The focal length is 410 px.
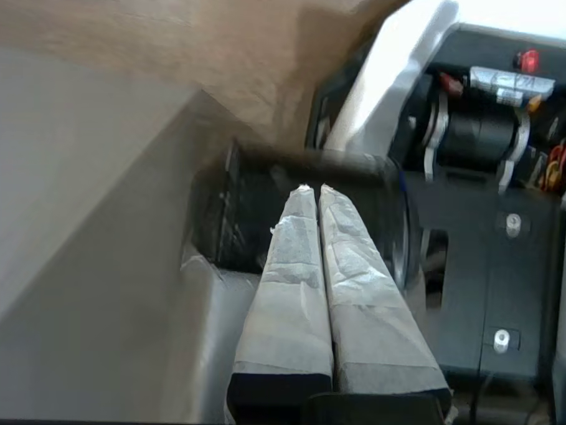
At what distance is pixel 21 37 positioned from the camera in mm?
810

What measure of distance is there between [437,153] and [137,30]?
626mm

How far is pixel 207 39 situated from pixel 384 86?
1.286ft

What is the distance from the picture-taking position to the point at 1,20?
0.795 metres

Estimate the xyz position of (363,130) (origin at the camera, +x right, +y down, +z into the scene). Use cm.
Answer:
(13.2, -13.4, 66.9)

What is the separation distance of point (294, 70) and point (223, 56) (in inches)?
5.85

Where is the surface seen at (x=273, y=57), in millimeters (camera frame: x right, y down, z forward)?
(-21, -317, 834)

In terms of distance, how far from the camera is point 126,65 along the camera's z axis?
0.840 metres

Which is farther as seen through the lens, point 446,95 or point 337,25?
point 337,25

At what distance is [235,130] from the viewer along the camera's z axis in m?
0.897

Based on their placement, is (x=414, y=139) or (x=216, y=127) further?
(x=216, y=127)

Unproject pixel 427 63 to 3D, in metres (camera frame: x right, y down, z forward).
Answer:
(0.220, -0.227, 0.621)

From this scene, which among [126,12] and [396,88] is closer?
[396,88]

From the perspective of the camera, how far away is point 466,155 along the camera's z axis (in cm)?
73.0

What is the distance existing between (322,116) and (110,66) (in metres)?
0.464

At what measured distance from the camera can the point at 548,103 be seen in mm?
665

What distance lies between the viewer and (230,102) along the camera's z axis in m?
0.871

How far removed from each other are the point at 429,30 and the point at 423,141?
0.185 metres

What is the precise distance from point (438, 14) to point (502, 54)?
0.398 ft

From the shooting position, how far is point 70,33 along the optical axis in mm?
806

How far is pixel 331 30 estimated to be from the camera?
81.6cm
